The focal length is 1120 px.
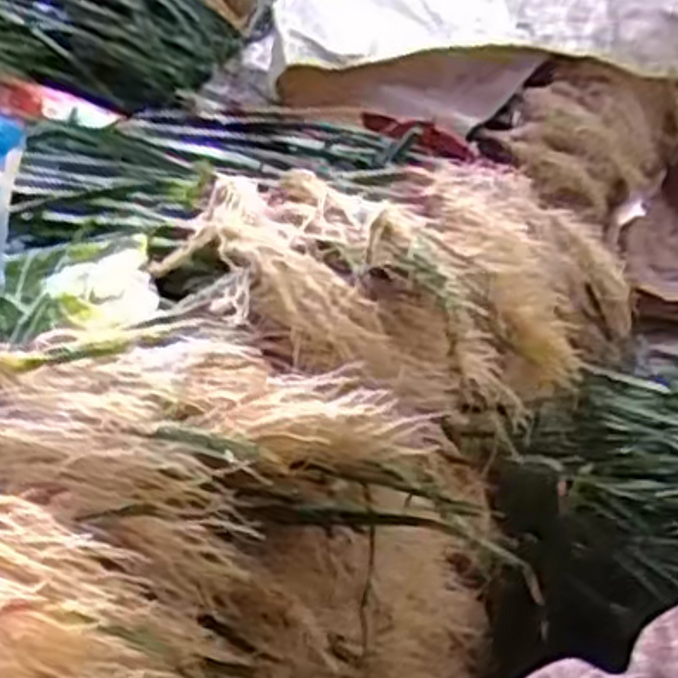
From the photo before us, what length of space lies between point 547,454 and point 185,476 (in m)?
0.54

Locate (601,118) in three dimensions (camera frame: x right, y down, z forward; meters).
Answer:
(0.359, -0.301, 1.538)

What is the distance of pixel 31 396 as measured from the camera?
0.61 m

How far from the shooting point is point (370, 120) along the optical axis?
140.9 cm

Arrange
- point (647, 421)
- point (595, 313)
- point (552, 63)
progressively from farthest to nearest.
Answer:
1. point (552, 63)
2. point (595, 313)
3. point (647, 421)

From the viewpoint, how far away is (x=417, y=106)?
1575 mm

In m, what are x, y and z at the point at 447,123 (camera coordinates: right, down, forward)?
(0.151, -0.299, 1.574)

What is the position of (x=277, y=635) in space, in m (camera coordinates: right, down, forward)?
(-0.040, 0.190, 0.708)

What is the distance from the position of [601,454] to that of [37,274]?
1.889ft

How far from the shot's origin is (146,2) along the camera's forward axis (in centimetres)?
200.8

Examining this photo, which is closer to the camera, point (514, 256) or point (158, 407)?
point (158, 407)

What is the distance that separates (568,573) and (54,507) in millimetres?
573

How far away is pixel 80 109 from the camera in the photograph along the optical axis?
168.5 cm

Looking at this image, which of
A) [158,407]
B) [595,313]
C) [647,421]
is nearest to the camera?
[158,407]

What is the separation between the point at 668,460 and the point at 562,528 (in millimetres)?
121

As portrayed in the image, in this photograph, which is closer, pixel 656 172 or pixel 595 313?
pixel 595 313

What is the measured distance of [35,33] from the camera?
1.80 metres

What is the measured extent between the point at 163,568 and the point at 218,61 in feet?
4.55

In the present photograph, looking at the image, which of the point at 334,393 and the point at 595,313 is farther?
the point at 595,313

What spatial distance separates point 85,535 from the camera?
566 millimetres

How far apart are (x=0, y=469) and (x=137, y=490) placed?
0.07 metres

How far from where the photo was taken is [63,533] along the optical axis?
558 mm

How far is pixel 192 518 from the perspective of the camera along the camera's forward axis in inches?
24.39
